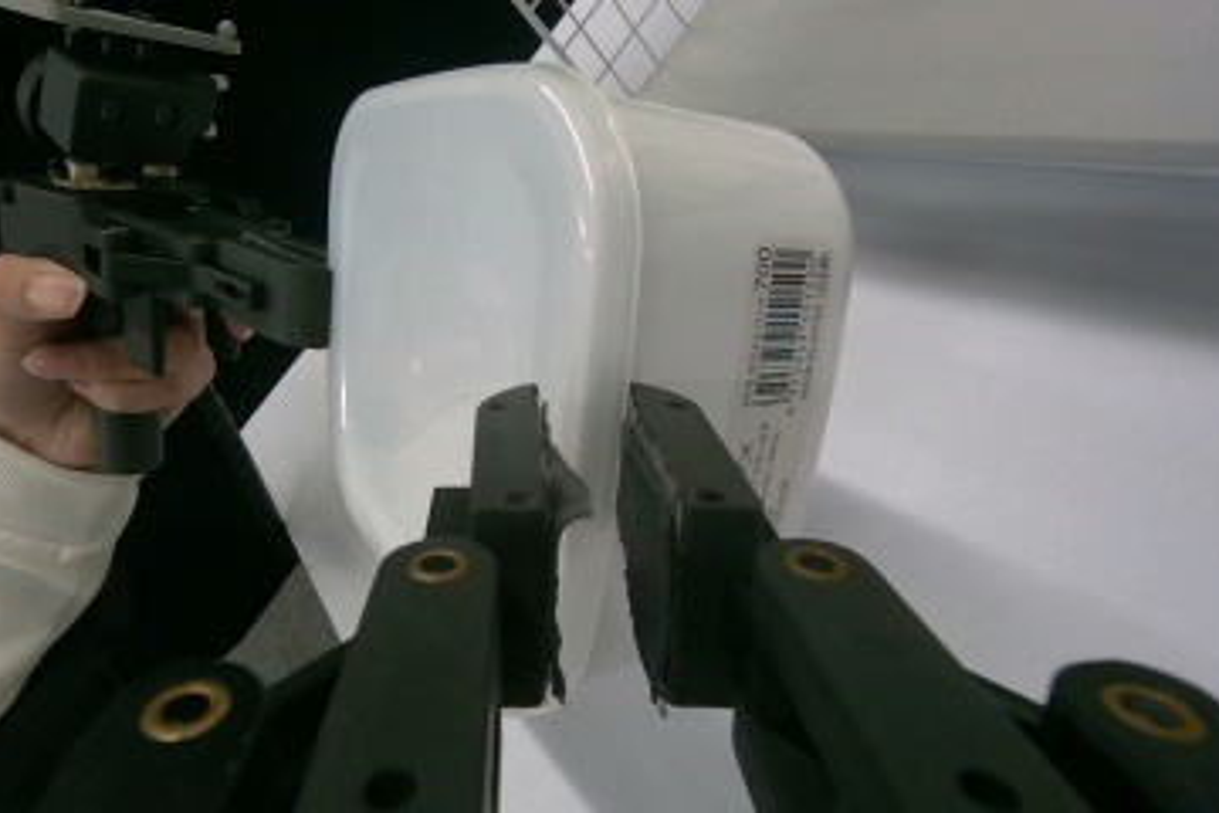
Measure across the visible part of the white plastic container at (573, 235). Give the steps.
Actual size ≈ 12.9 cm
Edge pixels: (335, 333), (821, 419)
Size in pixels = √((821 − 335)² + (419 − 333)²) = 494 px
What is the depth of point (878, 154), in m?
0.271
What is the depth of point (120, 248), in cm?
20.9
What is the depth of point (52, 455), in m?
0.296
